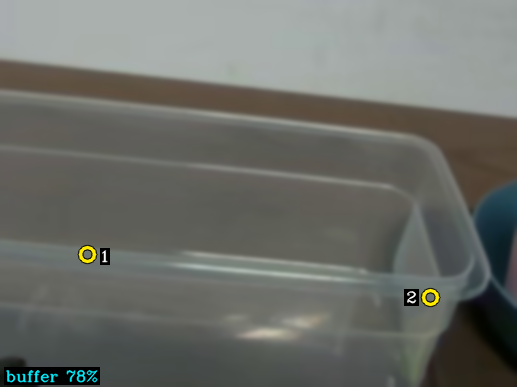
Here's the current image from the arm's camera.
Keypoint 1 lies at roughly 8.8 in from the camera.
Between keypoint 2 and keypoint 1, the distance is 5.2 in.
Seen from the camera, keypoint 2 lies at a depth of 8.6 in.
